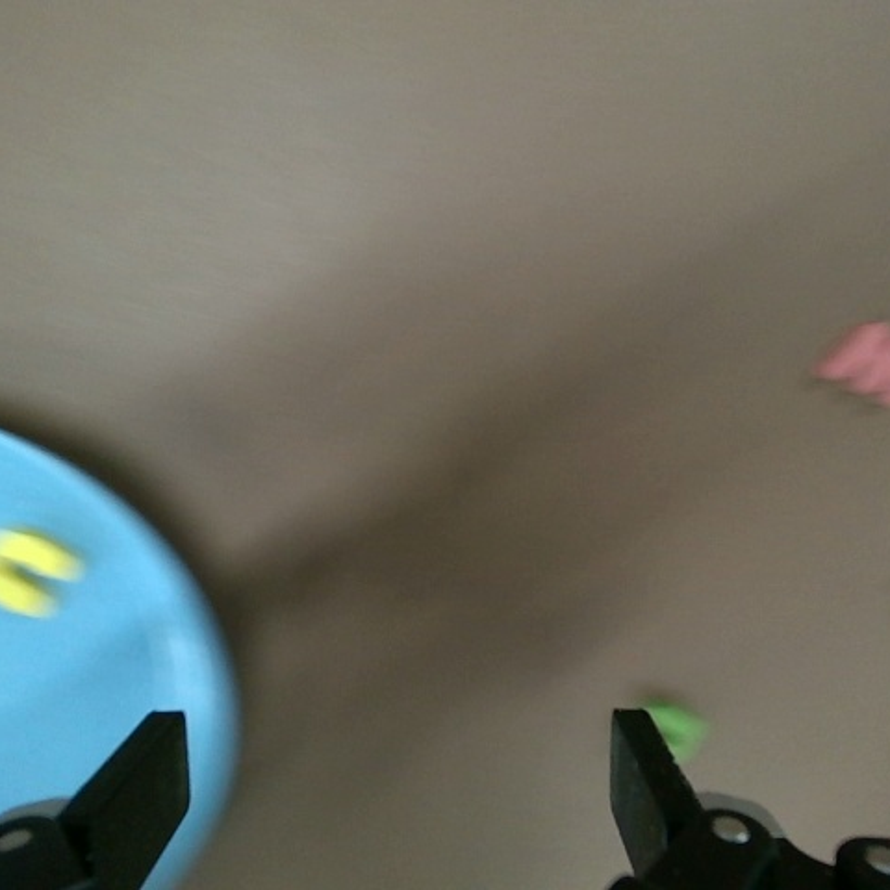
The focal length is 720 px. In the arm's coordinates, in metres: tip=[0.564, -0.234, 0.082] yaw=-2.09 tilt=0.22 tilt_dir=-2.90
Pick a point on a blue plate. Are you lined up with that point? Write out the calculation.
Blue plate: at (15, 779)
Going straight down, the gripper lands at: (377, 571)
Offset right in the picture ~ -0.123 m
Offset up in the picture ~ -0.059 m
Picture right, in the arm's axes = (cos(yaw), sin(yaw)) = (cos(-2.09), sin(-2.09)) = (-0.496, -0.868)
Picture up, in the arm's axes = (-sin(yaw), cos(yaw)) = (0.868, -0.496)
Move = offset right * picture right + offset up * picture up = -0.123 * (-0.496, -0.868) + (-0.059) * (0.868, -0.496) = (0.010, 0.136) m
Target = tip + move = (0.564, -0.234) + (0.010, 0.136) = (0.574, -0.098) m
Distance to move = sqrt(0.010**2 + 0.136**2) = 0.136 m
Lined up (within 0.02 m)? 0.136 >= 0.02, so no
